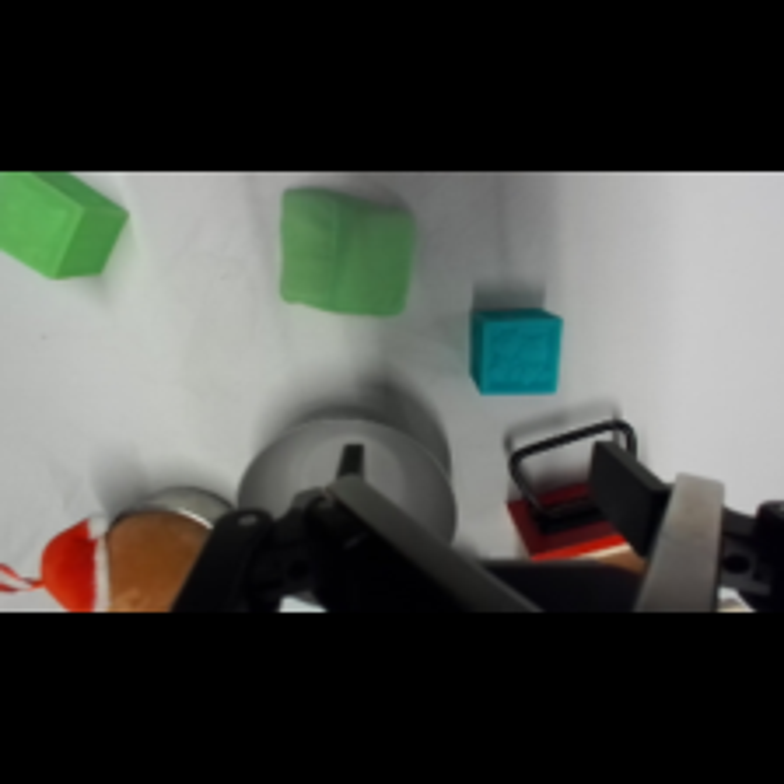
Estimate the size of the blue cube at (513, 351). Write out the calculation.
Physical size ≈ 5.9 cm
Endpoints: (474, 351), (558, 351)
Apparent size = 558 - 474 = 84 px
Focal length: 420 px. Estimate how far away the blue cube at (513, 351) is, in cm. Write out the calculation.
Distance = focal length × physical size / apparent size = 420 × 5.9 / 84 = 29.5 cm
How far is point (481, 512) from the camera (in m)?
0.394
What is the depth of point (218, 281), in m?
0.332
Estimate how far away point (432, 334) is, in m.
0.343
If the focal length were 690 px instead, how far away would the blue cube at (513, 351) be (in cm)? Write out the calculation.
Distance = focal length × physical size / apparent size = 690 × 5.9 / 84 = 48.5 cm
